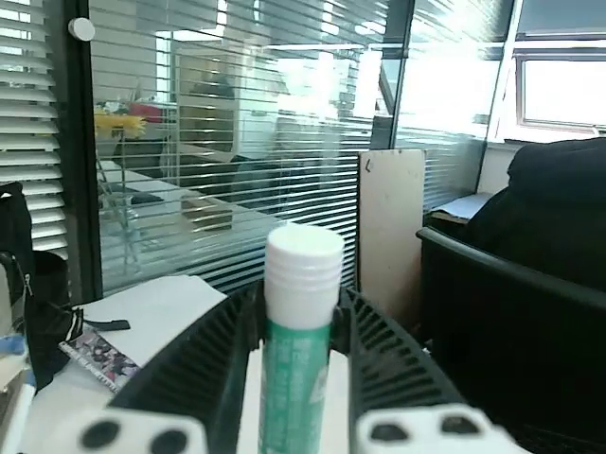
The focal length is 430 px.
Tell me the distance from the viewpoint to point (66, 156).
Approximately 65.1 centimeters.
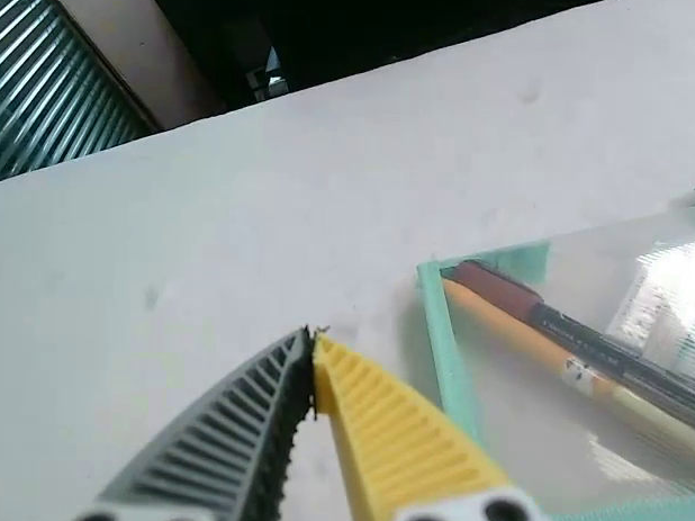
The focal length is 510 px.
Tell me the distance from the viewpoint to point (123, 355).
Approximately 29.4 centimeters.
